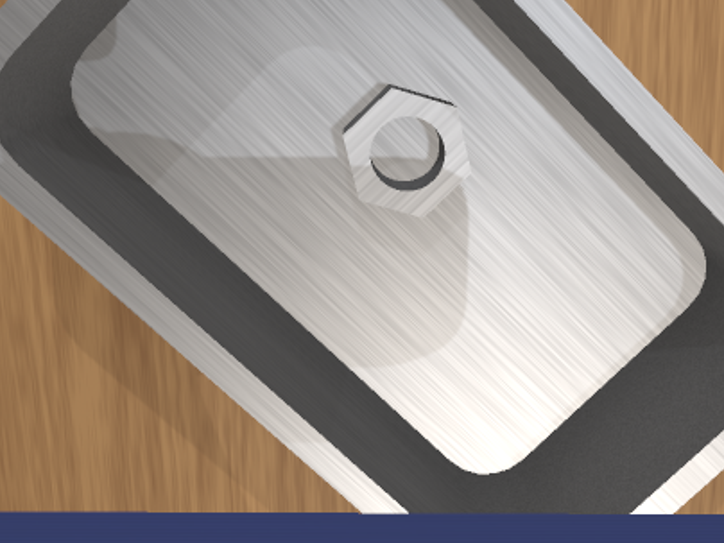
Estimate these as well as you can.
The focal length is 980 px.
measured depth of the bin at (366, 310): 30 centimetres
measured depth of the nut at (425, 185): 27 centimetres
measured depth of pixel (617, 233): 29 centimetres
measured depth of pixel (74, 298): 30 centimetres
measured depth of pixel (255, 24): 27 centimetres
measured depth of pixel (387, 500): 24 centimetres
